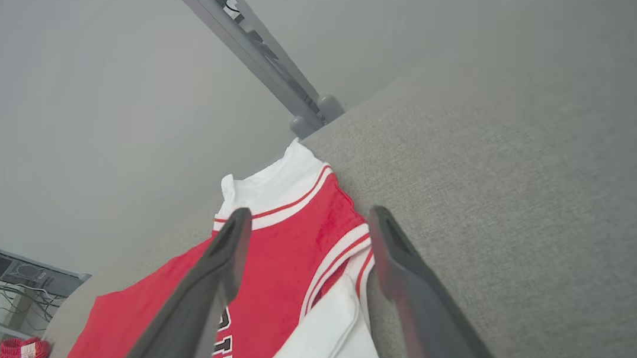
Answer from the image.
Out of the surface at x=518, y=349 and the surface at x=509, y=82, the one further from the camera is the surface at x=509, y=82.
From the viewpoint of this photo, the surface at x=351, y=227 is 0.201 meters away.
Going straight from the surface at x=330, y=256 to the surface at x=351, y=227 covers 0.024 meters.
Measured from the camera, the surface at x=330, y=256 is 0.199 meters away.
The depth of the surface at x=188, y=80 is 0.540 meters.
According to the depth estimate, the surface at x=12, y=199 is 0.682 meters from the camera.
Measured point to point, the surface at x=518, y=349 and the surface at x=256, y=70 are 0.545 meters apart.
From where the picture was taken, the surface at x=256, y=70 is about 0.549 meters away.
